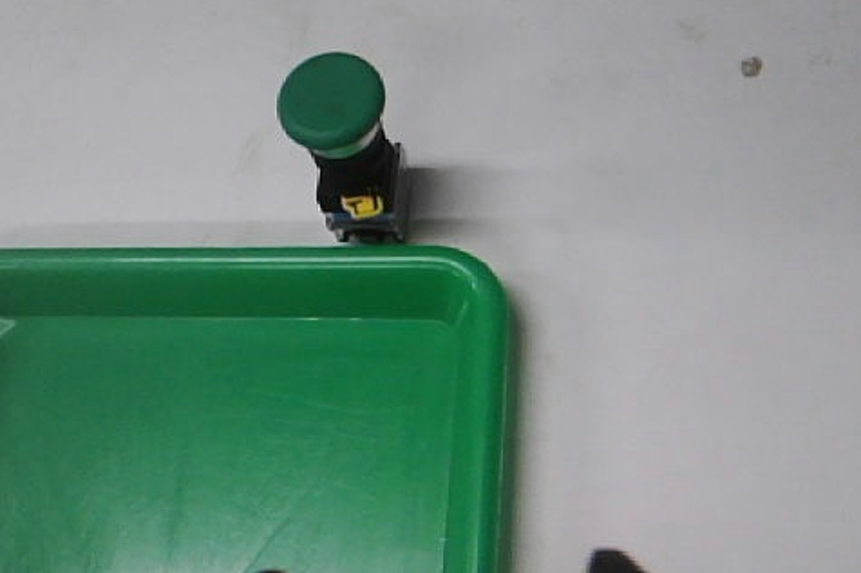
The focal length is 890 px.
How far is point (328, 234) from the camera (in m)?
0.381
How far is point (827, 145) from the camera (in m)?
0.362
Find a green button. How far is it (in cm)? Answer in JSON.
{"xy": [331, 98], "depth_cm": 31.0}
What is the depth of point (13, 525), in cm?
35.4
